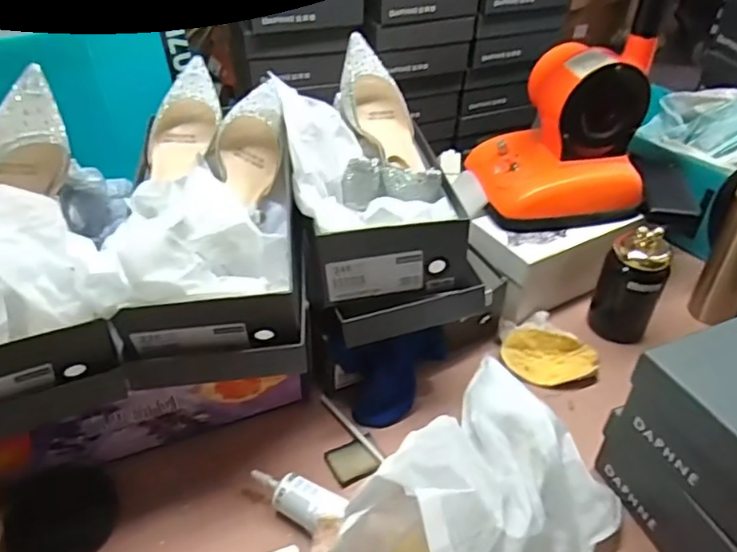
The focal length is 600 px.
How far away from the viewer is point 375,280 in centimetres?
62.5

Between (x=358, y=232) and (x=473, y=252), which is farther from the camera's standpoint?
(x=473, y=252)

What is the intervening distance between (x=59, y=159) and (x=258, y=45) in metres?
0.429

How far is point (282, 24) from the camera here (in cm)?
91.1

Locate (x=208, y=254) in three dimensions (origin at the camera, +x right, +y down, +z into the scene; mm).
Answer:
(-140, -19, 526)

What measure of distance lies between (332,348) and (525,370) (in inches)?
9.96

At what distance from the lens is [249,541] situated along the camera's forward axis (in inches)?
23.42

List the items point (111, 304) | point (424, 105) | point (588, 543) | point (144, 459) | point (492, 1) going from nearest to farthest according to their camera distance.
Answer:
point (111, 304) < point (588, 543) < point (144, 459) < point (492, 1) < point (424, 105)

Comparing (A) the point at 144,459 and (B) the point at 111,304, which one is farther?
(A) the point at 144,459

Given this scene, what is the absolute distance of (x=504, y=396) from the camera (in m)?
0.642

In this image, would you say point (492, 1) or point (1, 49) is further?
point (492, 1)

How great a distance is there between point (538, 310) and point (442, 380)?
0.183 metres

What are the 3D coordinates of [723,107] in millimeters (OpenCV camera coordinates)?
(543, -258, 917)

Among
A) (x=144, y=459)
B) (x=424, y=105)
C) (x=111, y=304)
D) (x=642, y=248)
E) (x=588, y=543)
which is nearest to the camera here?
(x=111, y=304)

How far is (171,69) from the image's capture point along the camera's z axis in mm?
720

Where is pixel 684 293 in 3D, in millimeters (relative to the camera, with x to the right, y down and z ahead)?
(466, 25, 883)

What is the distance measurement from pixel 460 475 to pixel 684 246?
0.689 metres

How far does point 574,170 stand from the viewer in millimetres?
799

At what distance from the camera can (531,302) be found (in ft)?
2.658

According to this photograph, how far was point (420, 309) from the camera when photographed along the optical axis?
65.9cm

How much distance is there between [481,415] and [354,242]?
0.224m

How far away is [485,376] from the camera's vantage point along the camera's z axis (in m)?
0.679

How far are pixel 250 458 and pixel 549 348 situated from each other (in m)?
0.395
